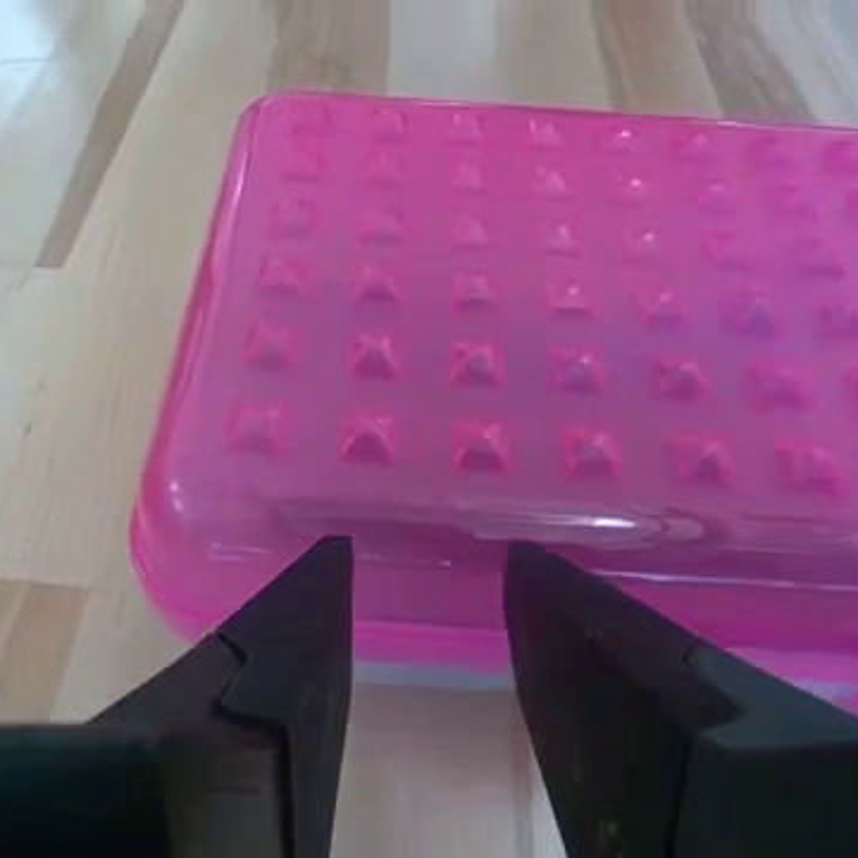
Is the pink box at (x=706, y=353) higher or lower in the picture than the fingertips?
Higher
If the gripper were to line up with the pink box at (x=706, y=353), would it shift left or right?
Right
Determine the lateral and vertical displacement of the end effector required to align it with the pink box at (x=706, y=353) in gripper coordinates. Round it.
Right 0.05 m / up 0.02 m
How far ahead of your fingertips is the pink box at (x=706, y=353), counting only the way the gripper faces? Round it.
0.04 m
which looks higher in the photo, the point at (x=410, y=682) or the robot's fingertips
The robot's fingertips
